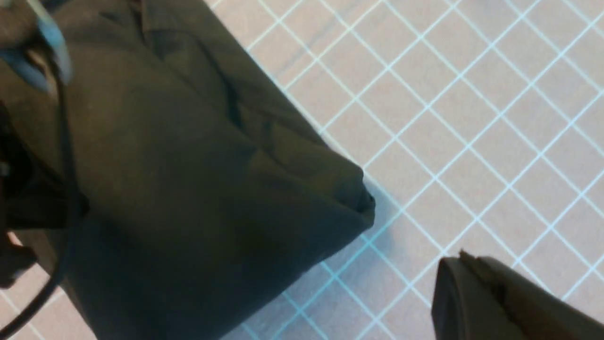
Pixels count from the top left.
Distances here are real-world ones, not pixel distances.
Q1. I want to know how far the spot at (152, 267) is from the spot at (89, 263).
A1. approximately 0.046m

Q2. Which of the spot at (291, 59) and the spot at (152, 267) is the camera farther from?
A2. the spot at (291, 59)

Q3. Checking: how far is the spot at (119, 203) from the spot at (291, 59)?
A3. approximately 0.182m

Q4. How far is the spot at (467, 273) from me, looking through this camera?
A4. approximately 0.100m

